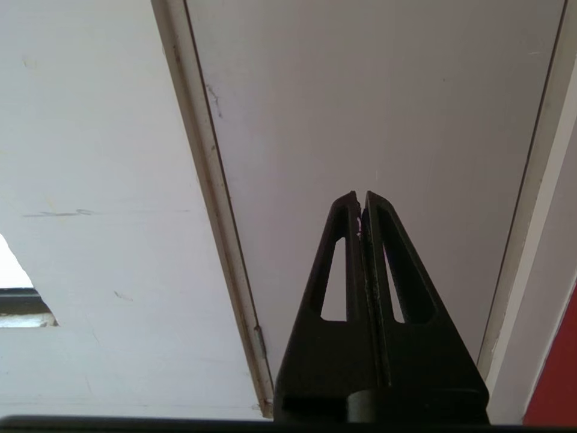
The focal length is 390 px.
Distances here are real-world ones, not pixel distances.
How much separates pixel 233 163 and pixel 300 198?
130 mm

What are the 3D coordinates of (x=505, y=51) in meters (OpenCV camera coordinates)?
(0.303, -0.232, 0.522)

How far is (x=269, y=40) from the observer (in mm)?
562

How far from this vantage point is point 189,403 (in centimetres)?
106.1

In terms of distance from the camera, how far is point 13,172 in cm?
71.2

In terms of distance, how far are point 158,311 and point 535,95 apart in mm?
812

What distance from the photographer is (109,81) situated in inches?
23.51

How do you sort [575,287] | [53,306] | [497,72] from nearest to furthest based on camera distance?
[497,72], [575,287], [53,306]

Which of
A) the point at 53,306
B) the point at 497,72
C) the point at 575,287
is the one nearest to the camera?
the point at 497,72

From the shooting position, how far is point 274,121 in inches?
24.70

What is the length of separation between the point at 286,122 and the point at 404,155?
19.7 centimetres

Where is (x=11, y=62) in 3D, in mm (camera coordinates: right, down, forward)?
(-395, -222, 603)

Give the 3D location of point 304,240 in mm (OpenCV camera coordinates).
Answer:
(31, 46, 750)

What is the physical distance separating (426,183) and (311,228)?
223 mm

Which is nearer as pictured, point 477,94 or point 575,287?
point 477,94

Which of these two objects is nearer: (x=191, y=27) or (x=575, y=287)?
(x=191, y=27)

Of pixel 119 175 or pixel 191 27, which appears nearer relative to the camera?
pixel 191 27

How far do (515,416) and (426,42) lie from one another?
908mm

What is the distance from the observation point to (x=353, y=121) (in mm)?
608

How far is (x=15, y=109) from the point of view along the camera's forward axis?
25.34 inches

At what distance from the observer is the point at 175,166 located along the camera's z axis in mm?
660

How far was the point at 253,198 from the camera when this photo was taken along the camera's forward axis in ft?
2.341

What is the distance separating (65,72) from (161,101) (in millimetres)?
139
